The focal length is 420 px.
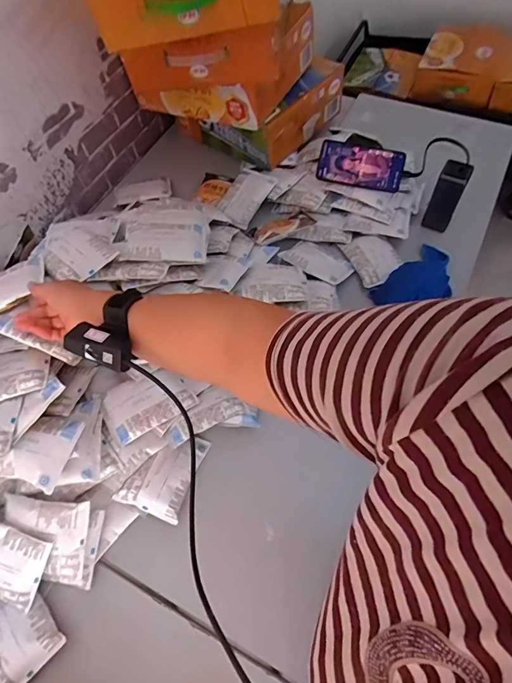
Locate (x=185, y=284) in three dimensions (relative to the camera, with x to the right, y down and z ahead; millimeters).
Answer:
(-115, -94, 688)

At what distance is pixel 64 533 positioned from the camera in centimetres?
56.0

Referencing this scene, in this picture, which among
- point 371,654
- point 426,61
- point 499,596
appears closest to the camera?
point 499,596

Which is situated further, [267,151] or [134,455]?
[267,151]

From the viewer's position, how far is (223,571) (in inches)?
23.20

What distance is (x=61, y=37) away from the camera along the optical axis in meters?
0.743

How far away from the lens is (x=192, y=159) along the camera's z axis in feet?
4.122

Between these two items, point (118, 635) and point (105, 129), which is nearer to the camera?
point (118, 635)

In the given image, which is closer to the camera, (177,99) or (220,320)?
(220,320)

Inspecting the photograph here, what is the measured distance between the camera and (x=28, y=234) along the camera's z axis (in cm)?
74.9

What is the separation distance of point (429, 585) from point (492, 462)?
74 mm

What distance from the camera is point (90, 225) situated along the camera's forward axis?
720mm

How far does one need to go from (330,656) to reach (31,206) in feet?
2.841

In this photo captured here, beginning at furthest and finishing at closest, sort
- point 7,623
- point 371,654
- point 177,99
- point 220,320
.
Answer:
point 177,99, point 7,623, point 220,320, point 371,654

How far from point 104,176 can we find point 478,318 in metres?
0.958

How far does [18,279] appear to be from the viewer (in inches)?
23.83

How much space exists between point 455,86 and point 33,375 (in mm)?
1564

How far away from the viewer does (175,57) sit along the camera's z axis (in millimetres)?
722

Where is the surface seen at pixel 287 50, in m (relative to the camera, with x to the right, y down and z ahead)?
(0.064, -0.593, 0.854)

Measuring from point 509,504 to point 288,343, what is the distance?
16.6 centimetres

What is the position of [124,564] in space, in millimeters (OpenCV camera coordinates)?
(-185, 313, 588)

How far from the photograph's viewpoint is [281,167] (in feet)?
3.107

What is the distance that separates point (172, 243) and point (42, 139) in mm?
369
